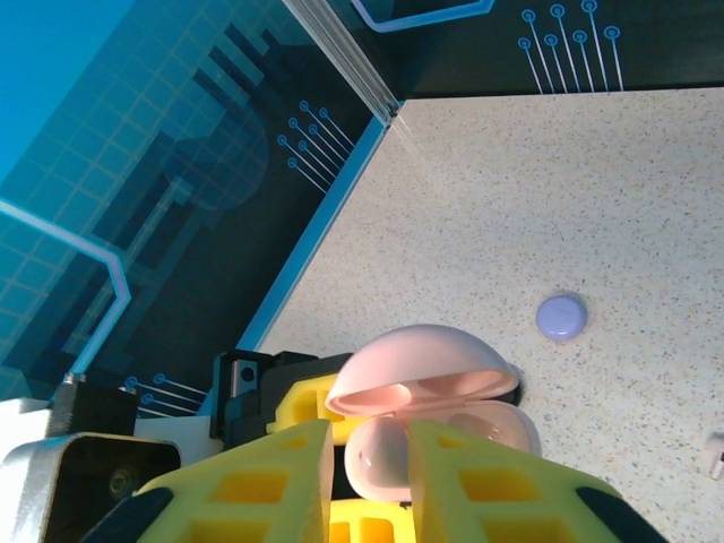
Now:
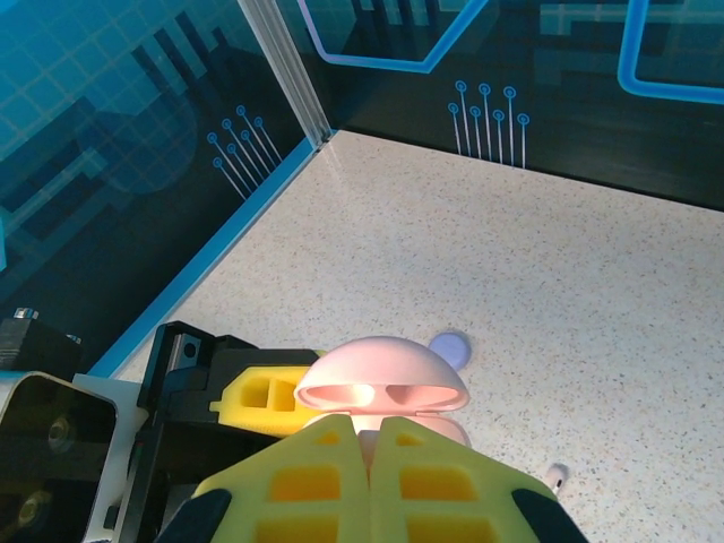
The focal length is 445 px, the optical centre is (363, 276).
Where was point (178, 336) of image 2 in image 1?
[234, 363]
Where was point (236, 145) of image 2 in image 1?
[307, 141]
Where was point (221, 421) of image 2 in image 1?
hidden
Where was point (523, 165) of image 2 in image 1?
[620, 87]
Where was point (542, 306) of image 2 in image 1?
[669, 248]
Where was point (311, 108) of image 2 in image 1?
[373, 84]
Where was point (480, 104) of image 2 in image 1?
[555, 30]
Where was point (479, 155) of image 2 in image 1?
[564, 89]
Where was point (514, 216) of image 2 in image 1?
[617, 149]
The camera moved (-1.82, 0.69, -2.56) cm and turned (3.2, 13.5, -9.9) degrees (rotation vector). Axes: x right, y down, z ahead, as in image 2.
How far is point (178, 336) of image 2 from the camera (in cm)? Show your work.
Match in image 1: (234, 363)
Lens distortion: small
Corrected for the turn = (234, 363) rotated by (-3.2, -13.5, 9.9) degrees = (90, 364)
Disparity in x = 90 - 178 = -88 px
Pixels from centre = 90 - 363 = -273 px
Depth = (focal length * move right - pixels from centre * move ahead) / disparity = (445 * (-1.82) - (-273) * (-2.56)) / (-88) = (-809.9 - 698.88) / (-88) = -1508.78 / (-88) = 17.1 cm
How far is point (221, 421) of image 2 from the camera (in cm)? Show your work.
Match in image 1: hidden, so can't triangulate
Estimated depth: about 15.3 cm
